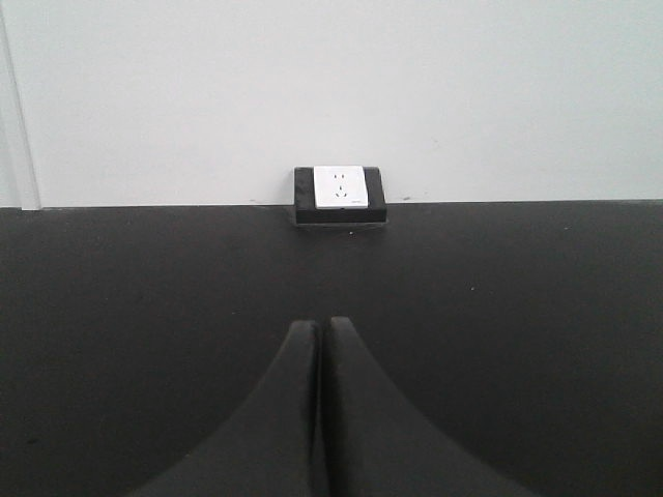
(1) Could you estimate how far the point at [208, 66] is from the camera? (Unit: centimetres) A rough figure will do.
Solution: Looks like 80 cm.
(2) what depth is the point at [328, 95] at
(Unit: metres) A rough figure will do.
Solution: Estimated at 0.83 m.
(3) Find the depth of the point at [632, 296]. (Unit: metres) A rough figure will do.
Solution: It's about 0.63 m away.
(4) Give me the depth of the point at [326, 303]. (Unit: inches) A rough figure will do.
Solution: Looks like 24 in.
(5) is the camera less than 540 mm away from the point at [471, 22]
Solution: No
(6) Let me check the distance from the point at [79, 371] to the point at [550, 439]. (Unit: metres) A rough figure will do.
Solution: That's roughly 0.42 m.
